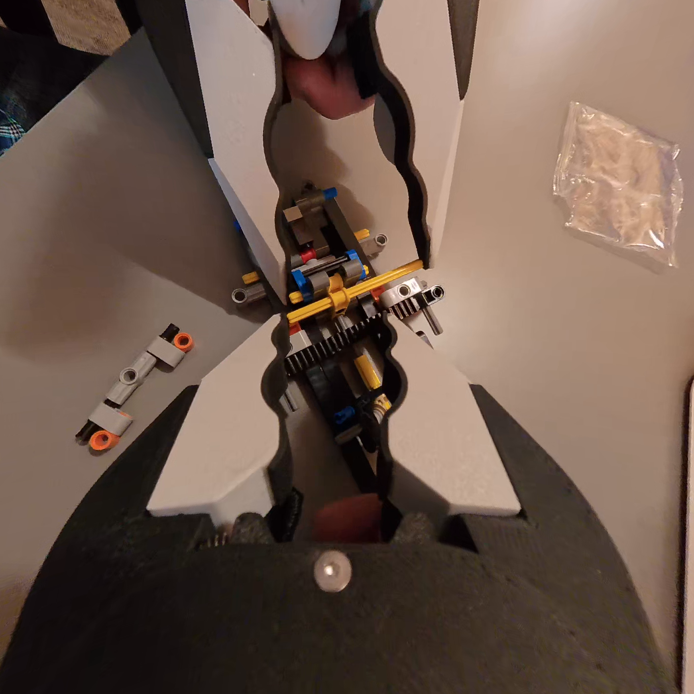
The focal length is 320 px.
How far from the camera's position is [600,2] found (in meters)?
0.290

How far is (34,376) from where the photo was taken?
0.134m

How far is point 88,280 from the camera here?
0.487 feet

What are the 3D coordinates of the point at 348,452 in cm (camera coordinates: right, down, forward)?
(0.0, 4.8, 14.6)

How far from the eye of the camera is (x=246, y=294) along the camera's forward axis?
0.508 ft

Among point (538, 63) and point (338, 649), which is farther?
point (538, 63)

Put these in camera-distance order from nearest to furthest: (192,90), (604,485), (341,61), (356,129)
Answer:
(192,90) < (341,61) < (604,485) < (356,129)

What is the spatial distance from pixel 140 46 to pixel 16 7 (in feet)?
0.676

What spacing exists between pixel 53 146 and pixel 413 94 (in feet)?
0.602

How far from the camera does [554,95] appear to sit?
0.809 ft

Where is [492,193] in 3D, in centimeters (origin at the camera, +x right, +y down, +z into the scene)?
(9.3, -9.9, 21.1)

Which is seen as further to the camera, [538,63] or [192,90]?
[538,63]

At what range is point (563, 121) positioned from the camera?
24.1 centimetres

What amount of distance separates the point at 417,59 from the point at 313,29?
45mm

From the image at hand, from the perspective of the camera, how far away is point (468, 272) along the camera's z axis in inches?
7.56

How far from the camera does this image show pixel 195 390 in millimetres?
88

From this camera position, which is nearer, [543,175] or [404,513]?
[404,513]

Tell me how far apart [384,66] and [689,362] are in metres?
0.243

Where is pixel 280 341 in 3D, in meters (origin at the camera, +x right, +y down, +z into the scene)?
(-0.025, -0.002, 0.118)

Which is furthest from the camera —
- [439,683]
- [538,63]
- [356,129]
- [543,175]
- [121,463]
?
[538,63]

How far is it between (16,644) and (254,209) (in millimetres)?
125

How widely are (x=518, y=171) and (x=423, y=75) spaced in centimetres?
14.1

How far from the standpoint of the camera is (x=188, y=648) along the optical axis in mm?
41
